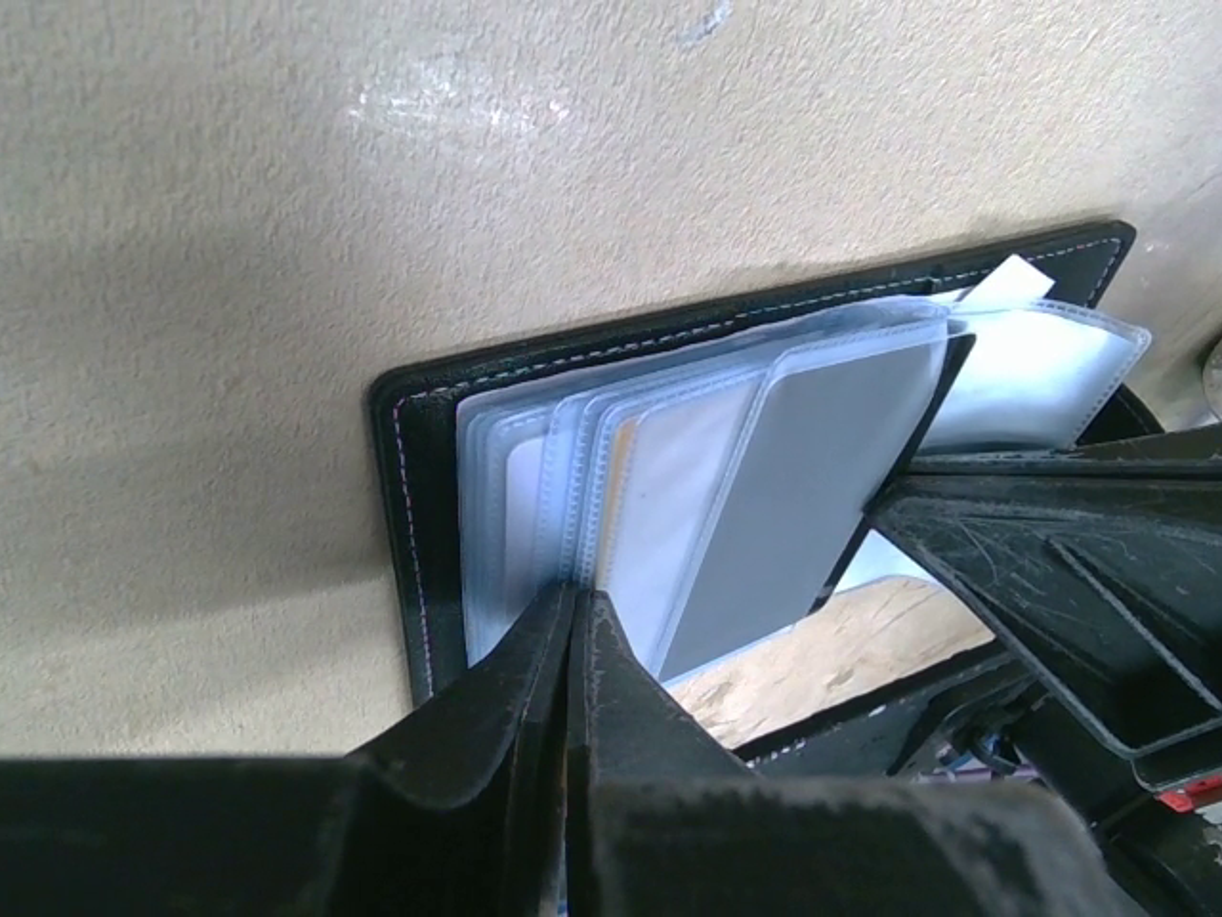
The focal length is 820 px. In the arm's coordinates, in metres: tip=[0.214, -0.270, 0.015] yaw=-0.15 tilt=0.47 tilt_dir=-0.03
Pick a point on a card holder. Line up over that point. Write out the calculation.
Card holder: pixel (415, 396)
Where the gripper would land: (541, 546)
Gap right in the picture ≈ -0.018 m
Gap up in the picture ≈ 0.048 m
Picture right, in the arm's axes = (cos(yaw), sin(yaw)) = (cos(-0.15), sin(-0.15)) = (0.989, -0.149)
Picture up, in the arm's axes = (-sin(yaw), cos(yaw)) = (0.149, 0.989)
Move = gap right × picture right + gap up × picture up = -0.018 × (0.989, -0.149) + 0.048 × (0.149, 0.989) = (-0.011, 0.050) m
New position = tip + move = (0.214, -0.270) + (-0.011, 0.050) = (0.203, -0.220) m
Distance to move = √((-0.011)² + 0.050²) = 0.051 m
Lined up before moving (within 0.02 m)? 0.051 ≥ 0.02, so no
